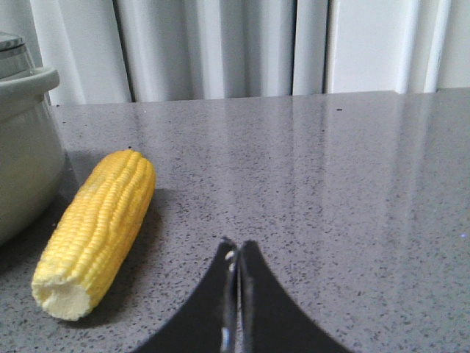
(1) In which direction and by how much should the end effector translate sideways to align with the corn (cm)? Format: JSON Count left as positive.
Solution: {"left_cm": 8.4}
(2) From the fingertips, how far forward (along the gripper axis) is the corn (cm)? Format: JSON
Solution: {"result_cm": 7.7}
